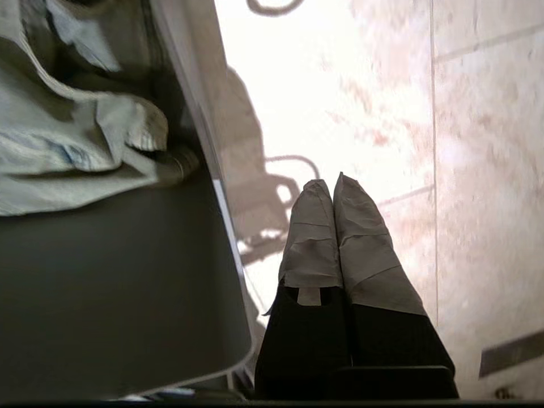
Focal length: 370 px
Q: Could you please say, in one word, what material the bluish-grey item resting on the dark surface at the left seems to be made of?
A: Fabric
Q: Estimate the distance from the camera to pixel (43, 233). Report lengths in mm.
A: 393 mm
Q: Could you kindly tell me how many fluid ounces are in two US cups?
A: There are 16 US fluid ounces in two US cups.
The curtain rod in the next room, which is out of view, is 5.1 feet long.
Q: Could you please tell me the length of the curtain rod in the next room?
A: 5.1 feet
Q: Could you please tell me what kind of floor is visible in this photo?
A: Light beige tiled floor
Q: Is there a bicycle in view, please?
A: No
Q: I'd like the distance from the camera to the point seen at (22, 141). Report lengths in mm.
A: 357 mm
